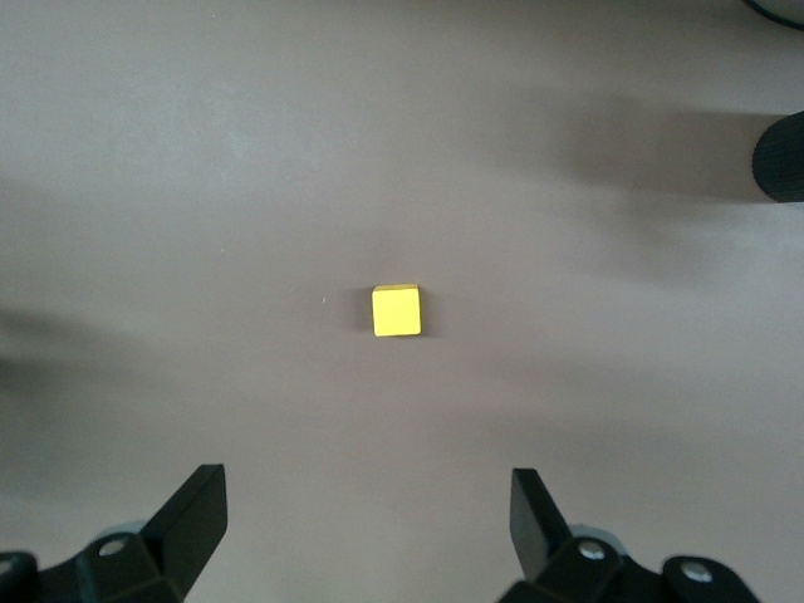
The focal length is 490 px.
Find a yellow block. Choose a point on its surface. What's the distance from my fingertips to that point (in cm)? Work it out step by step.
Where the fingertips would meet: at (373, 480), depth ~ 16.4 cm
Yellow block: at (395, 302), depth ~ 51.8 cm
Ahead = object depth - fingertip depth = 51.8 - 16.4 = 35.4 cm
Right of the fingertips ~ 0.0 cm
Down from the fingertips ~ -6.1 cm
Distance = sqrt(ahead**2 + right**2 + down**2) = sqrt(35.4**2 + 0.0**2 + (-6.1)**2) = 35.9 cm
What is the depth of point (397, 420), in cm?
58.9
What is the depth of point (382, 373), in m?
0.582
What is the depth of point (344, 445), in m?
0.595
